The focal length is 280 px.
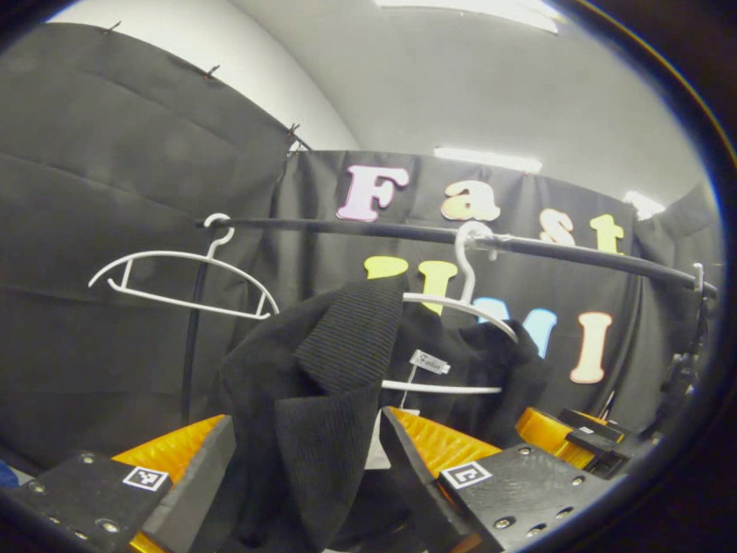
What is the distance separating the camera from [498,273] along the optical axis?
94.0 cm

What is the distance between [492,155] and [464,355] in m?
3.240

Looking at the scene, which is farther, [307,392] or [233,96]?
[233,96]

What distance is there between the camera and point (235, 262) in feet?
3.406

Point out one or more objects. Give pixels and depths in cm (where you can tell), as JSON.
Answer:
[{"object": "empty white hanger", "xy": [182, 282]}, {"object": "dark rail", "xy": [531, 245], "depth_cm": 25.2}, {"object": "black knitted garment", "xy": [322, 394], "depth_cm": 17.0}]

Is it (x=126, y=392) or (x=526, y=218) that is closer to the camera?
(x=126, y=392)

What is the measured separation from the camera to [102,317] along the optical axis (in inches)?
21.36

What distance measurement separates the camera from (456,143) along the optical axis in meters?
2.774

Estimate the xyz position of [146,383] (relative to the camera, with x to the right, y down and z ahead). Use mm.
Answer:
(-741, 441, 669)

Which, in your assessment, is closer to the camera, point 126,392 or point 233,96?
point 126,392

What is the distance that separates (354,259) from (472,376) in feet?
2.633

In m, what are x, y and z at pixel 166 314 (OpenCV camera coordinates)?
(-0.680, 0.152, 0.761)

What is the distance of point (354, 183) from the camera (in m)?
1.202

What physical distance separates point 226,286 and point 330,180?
0.721m

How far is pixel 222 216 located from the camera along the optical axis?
1.455ft

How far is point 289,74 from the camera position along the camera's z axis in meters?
1.833

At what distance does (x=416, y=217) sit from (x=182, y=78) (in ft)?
3.997

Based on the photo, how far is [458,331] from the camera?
319 millimetres
